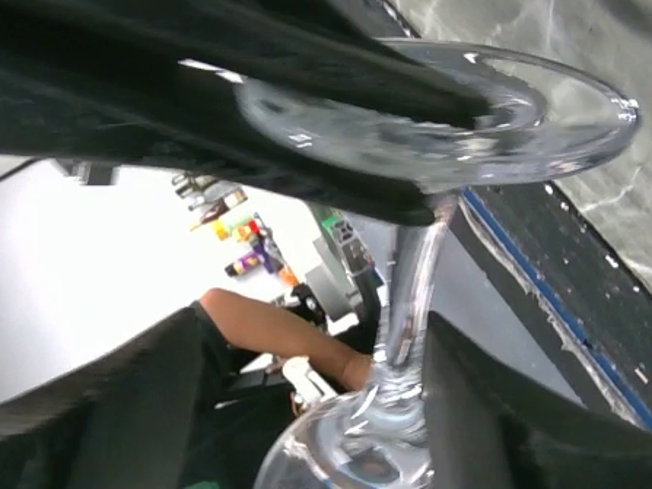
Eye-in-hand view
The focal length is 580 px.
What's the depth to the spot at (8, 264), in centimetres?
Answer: 273.9 centimetres
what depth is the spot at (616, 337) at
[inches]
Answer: 8.2 inches
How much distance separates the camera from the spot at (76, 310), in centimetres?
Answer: 258.7 centimetres
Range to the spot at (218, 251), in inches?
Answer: 96.6 inches
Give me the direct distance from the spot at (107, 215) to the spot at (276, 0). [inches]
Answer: 107.1 inches
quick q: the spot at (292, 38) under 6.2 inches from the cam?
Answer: yes
